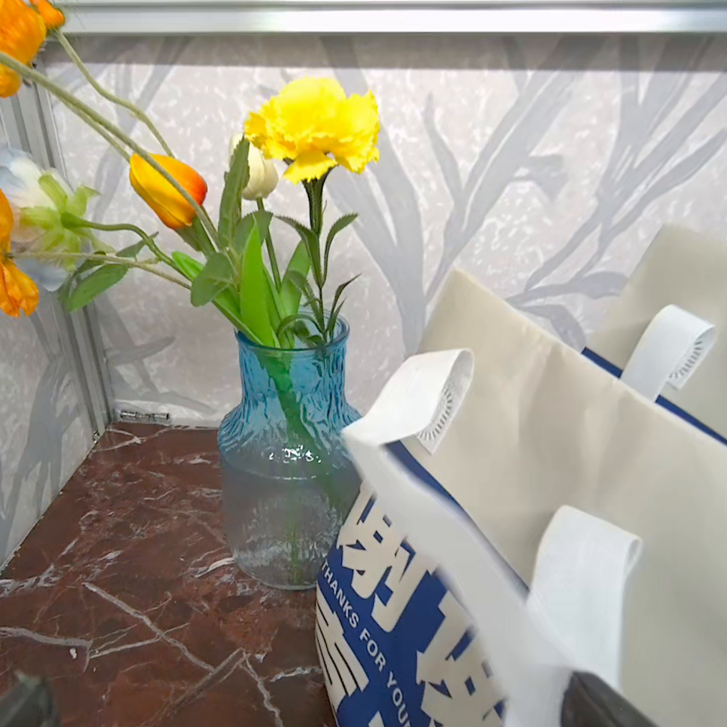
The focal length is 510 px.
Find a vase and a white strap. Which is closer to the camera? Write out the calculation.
Vase: pixel (291, 483), depth ≈ 37.6 cm
White strap: pixel (679, 338), depth ≈ 26.3 cm
Compare the depths: 26.3 < 37.6
Closer: white strap
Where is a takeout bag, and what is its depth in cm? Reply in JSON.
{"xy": [517, 420], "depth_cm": 18.7}
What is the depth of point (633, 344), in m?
0.30
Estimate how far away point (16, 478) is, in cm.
51.8
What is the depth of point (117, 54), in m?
0.47
